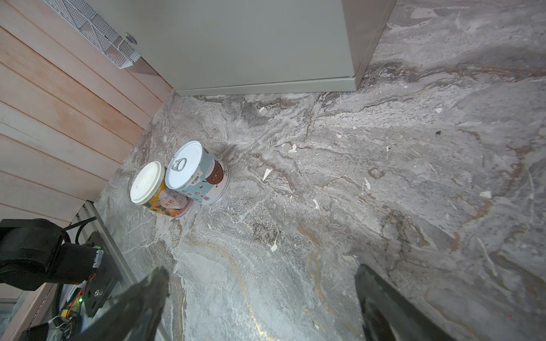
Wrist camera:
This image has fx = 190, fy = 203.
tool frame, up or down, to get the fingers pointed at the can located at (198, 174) To aim directly at the can located at (198, 174), the end effector must shift, in its own frame, down.
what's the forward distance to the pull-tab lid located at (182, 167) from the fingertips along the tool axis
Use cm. That'd be 18.3 centimeters.
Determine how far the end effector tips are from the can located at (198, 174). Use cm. 19.0 centimeters in a straight line.
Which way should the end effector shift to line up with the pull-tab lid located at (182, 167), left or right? Going by the photo, left.
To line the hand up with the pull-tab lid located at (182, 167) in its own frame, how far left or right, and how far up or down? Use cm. Go 10.7 centimeters to the left and 3.6 centimeters down.
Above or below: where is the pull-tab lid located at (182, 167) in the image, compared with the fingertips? In the image, the pull-tab lid located at (182, 167) is above the fingertips.
